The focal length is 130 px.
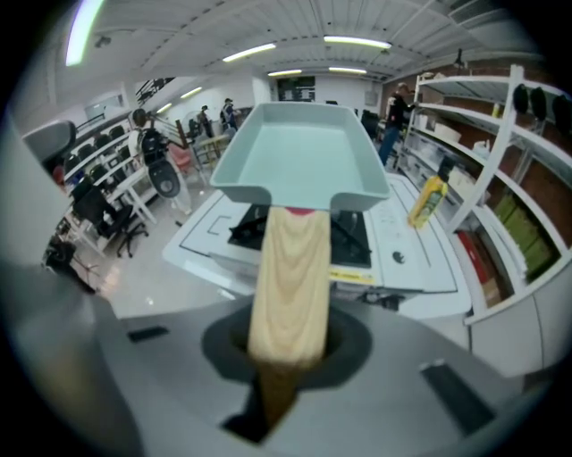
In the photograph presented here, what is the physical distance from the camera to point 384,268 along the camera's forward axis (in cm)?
15.9

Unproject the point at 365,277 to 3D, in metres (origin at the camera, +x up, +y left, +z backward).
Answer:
(-0.069, -0.100, -0.155)

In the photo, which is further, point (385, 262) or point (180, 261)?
point (180, 261)

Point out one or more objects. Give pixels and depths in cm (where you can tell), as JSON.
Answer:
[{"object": "handle", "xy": [288, 278]}, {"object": "pan", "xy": [299, 153]}, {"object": "stove", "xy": [350, 244], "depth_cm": 18.3}]

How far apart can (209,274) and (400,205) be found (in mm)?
595

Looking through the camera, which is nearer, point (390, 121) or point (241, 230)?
point (241, 230)

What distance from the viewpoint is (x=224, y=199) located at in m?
0.44

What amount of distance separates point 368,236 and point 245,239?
0.657 ft

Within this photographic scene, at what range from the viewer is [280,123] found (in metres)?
0.16

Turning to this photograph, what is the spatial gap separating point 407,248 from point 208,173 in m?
3.51

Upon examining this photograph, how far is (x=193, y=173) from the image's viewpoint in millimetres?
2876

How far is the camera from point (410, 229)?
0.31 metres

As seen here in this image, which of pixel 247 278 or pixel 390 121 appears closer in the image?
pixel 247 278

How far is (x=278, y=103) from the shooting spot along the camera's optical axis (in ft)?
0.49

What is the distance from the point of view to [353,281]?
15.3cm

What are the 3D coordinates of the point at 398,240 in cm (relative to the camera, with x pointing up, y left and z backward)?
(-2.6, -18.2, -18.5)

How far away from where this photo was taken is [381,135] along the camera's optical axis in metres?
3.71

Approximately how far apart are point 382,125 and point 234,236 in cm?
509.9
